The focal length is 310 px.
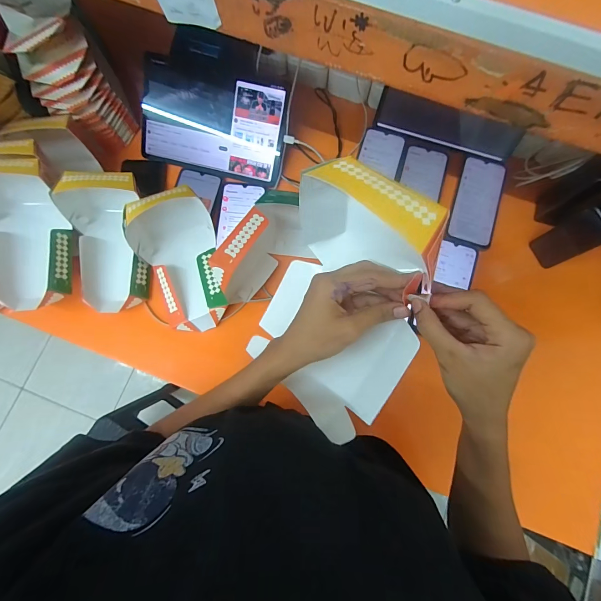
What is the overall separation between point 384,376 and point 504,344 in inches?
4.01

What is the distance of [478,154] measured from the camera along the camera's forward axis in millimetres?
566

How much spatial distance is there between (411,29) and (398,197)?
0.411 feet

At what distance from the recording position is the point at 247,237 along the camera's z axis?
431 millimetres

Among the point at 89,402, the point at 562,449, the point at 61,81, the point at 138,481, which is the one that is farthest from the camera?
the point at 89,402

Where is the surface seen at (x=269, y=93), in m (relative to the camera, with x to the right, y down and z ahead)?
(-0.050, -0.335, 0.509)

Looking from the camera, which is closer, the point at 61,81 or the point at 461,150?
the point at 61,81

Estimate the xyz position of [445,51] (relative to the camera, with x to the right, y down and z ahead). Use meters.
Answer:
(0.108, -0.185, 0.234)

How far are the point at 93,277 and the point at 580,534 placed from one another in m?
0.845

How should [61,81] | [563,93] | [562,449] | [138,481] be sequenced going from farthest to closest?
[562,449]
[61,81]
[563,93]
[138,481]

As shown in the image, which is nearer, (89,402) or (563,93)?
(563,93)

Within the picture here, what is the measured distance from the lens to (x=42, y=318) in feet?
1.568

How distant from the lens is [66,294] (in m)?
0.489

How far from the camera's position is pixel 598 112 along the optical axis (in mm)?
233

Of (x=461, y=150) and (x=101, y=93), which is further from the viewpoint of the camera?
(x=461, y=150)

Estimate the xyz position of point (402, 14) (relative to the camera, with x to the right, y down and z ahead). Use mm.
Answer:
(72, -203, 224)

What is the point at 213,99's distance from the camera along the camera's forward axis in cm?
52.0

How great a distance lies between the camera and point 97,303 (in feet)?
1.678

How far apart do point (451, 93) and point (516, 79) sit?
0.148ft

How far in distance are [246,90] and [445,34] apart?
379 millimetres

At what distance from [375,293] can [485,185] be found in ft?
1.319

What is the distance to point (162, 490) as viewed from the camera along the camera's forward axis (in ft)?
0.639

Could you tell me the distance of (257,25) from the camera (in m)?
0.267
